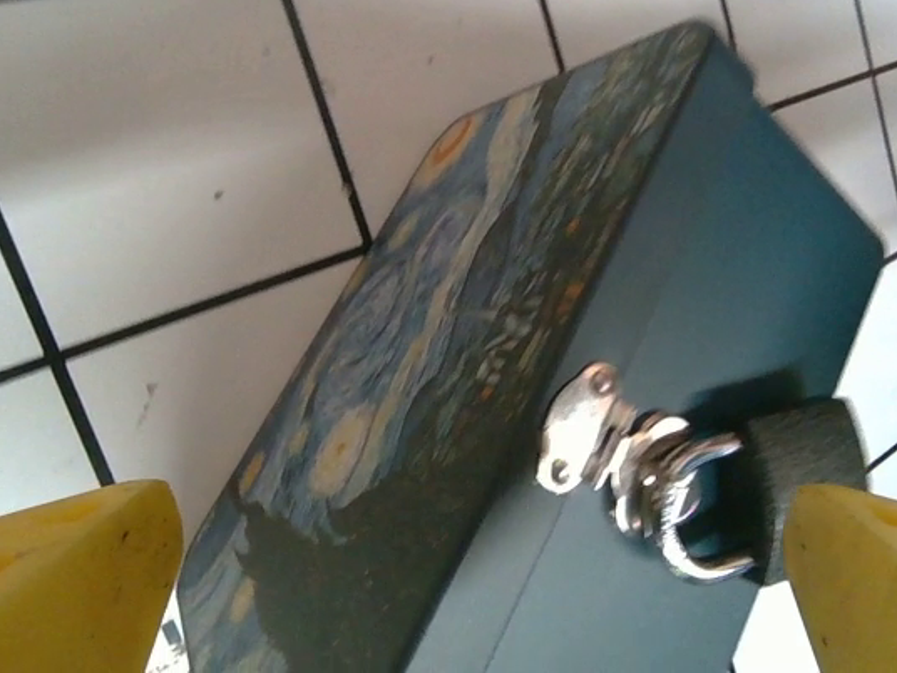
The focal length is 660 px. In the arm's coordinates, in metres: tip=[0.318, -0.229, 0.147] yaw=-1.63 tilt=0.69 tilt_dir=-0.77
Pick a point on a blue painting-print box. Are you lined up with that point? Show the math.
Blue painting-print box: at (621, 213)
Where the gripper would land if lowered vertically: (408, 472)
Offset right in the picture ≈ 0.033 m
Offset up in the picture ≈ 0.046 m
Picture right, in the arm's axes = (cos(yaw), sin(yaw)) = (cos(-1.63), sin(-1.63)) = (-0.059, -0.998)
Picture up, in the arm's axes = (-sin(yaw), cos(yaw)) = (0.998, -0.059)
Move = offset right · picture right + offset up · picture up = 0.033 · (-0.059, -0.998) + 0.046 · (0.998, -0.059) = (0.044, -0.036) m
Goal = tip + move = (0.318, -0.229) + (0.044, -0.036) = (0.362, -0.265) m
Length of the move = √(0.044² + (-0.036)²) = 0.057 m
Lined up (within 0.02 m)? 0.057 ≥ 0.02, so no
